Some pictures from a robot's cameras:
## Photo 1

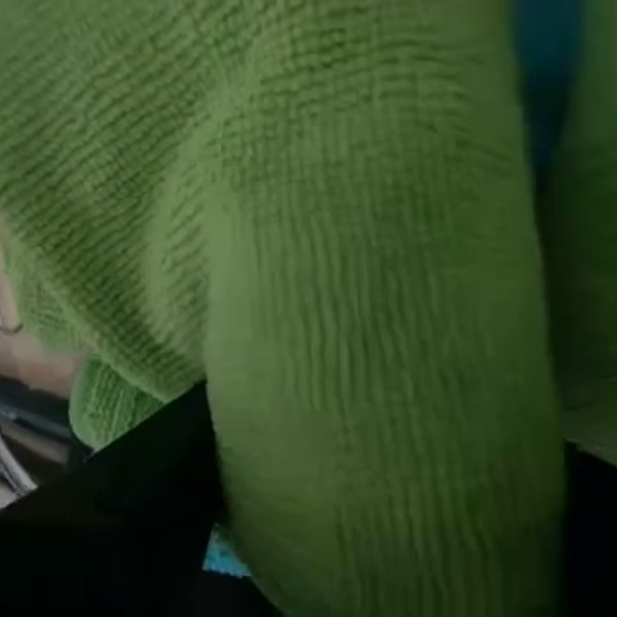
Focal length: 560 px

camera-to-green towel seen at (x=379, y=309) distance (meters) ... 0.072
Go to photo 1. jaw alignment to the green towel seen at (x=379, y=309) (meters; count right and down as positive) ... [+0.003, -0.031]
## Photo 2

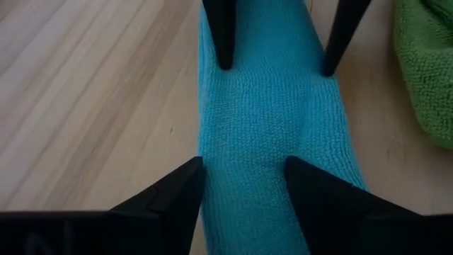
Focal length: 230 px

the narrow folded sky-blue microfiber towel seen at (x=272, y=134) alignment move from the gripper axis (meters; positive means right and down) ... [+0.012, -0.014]
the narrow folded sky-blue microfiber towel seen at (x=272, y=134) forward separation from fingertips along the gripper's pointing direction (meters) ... 0.010
